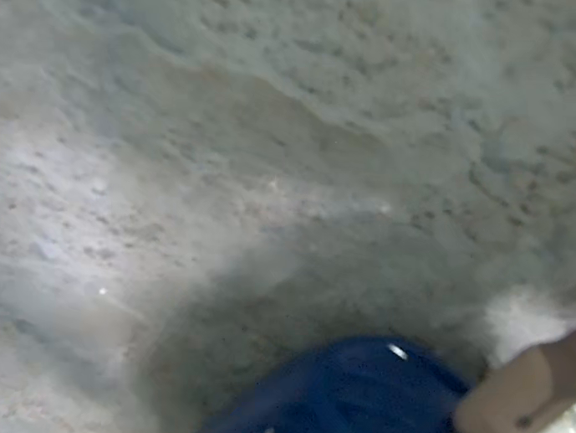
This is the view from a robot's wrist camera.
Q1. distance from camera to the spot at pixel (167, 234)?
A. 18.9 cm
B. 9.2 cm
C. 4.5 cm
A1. B

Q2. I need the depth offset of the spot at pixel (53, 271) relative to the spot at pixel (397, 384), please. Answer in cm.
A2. 2.0 cm

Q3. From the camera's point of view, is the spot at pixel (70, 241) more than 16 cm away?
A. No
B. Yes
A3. A

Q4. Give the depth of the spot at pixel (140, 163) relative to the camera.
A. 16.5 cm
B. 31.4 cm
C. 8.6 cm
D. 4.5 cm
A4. C

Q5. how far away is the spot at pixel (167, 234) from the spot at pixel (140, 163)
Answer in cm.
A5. 1.2 cm

